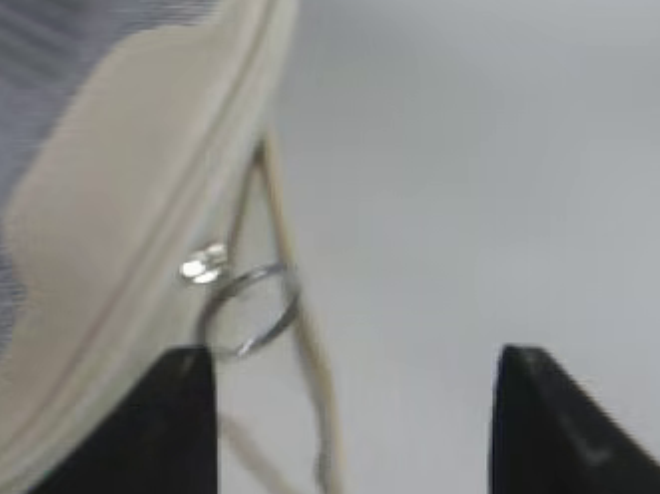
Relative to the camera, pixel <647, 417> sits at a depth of 32.5cm.
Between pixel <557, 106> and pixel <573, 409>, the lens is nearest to pixel <573, 409>.
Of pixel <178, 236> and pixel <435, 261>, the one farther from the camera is pixel <435, 261>.
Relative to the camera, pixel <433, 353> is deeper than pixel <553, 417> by 23.1cm.
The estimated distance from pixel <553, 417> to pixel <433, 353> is 23.2cm.
